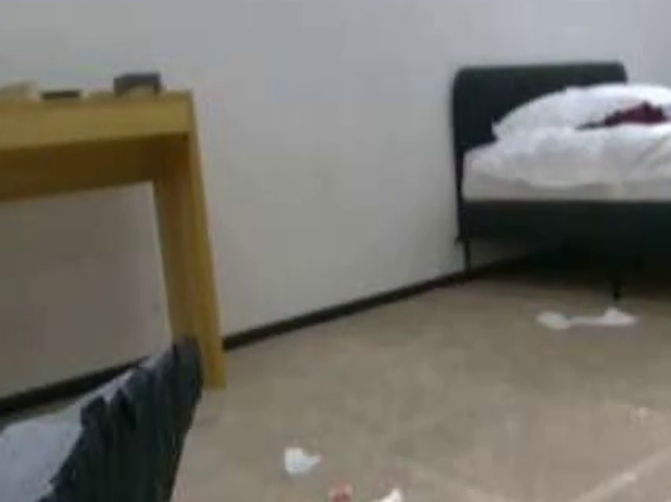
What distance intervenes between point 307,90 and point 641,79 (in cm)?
239.5

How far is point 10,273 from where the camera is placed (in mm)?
2830

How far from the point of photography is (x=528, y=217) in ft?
11.50

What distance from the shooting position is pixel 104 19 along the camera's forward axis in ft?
9.78

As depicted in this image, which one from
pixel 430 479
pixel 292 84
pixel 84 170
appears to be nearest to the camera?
pixel 430 479

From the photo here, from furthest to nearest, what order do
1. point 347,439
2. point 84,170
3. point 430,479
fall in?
point 84,170 > point 347,439 > point 430,479

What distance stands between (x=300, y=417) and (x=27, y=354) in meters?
1.09

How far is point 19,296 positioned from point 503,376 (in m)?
1.68

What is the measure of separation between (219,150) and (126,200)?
0.39m

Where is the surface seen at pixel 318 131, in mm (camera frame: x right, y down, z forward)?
(-53, -385, 3445)

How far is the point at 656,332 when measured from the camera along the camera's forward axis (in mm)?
2577

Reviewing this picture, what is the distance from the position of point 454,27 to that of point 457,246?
2.665ft

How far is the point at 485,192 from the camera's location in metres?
3.71

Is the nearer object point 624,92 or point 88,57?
point 88,57

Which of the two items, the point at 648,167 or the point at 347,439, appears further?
the point at 648,167

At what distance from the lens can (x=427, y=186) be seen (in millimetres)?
3776

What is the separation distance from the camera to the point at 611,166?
3.09 metres

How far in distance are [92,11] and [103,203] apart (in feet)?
1.67

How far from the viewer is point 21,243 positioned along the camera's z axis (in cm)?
285.1

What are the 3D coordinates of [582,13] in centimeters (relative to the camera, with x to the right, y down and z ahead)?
(142.9, -103.1, 437.0)

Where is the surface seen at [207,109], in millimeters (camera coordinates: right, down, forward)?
(-483, -409, 3183)

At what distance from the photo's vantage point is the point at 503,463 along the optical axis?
1757 mm
